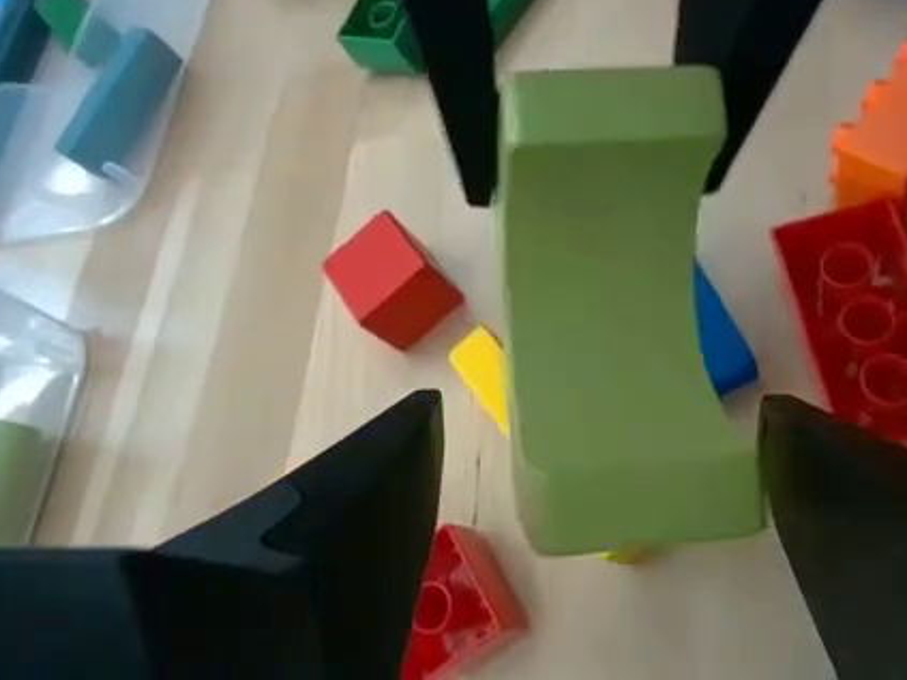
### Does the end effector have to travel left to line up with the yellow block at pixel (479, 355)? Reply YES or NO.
YES.

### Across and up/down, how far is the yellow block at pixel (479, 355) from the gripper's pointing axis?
Left 2.3 cm and down 3.0 cm.

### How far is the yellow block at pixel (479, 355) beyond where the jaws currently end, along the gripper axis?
Approximately 9.1 cm.

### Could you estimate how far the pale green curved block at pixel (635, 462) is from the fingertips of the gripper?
Approximately 2.5 cm.

